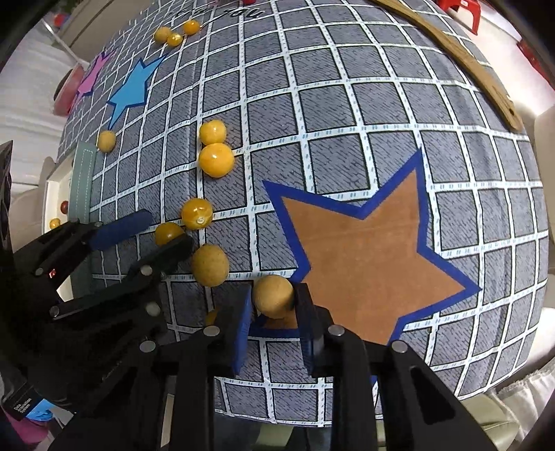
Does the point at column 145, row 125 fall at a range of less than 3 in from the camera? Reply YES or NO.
NO
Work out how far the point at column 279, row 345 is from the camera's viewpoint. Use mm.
130 mm or so.
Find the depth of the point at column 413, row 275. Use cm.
Depth: 10.7 cm.
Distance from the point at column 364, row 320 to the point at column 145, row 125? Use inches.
10.0 in
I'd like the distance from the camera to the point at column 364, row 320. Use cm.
Somewhere near 11.5 cm.
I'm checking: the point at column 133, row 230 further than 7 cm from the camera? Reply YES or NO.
YES
